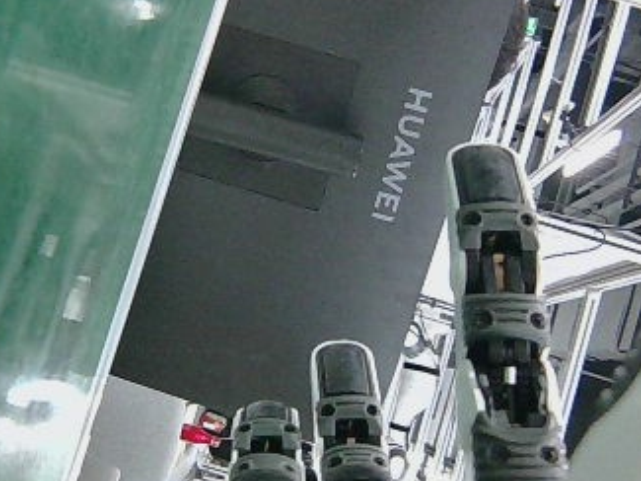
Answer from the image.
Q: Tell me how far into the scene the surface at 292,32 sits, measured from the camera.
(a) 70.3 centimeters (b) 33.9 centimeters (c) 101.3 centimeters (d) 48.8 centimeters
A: a
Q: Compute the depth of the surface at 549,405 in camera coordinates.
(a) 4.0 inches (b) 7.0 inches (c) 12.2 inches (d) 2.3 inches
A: b
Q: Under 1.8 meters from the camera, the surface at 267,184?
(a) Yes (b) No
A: a
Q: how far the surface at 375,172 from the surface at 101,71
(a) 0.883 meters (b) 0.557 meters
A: b
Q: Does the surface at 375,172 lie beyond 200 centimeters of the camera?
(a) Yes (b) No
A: b
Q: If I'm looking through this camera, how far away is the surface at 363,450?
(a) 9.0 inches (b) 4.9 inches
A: a
